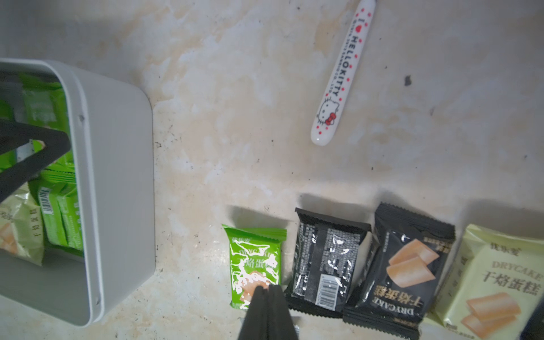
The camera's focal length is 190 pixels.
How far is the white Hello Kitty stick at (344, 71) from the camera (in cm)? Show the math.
True size ~ 1.3 cm
Edges: (334, 68), (354, 75)
Apparent size = sqrt((354 - 334)**2 + (75 - 68)**2) = 21 px
Distance from the camera = focal length * true size / apparent size = 190 * 1.3 / 21 = 11.8 cm
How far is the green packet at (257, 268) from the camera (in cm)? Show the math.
True size ~ 4.2 cm
Edges: (230, 266), (280, 270)
Apparent size = sqrt((280 - 230)**2 + (270 - 266)**2) = 50 px
Distance from the camera = focal length * true size / apparent size = 190 * 4.2 / 50 = 16.0 cm
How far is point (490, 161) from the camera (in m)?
0.119
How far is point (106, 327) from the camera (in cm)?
23.8
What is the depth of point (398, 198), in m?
0.135
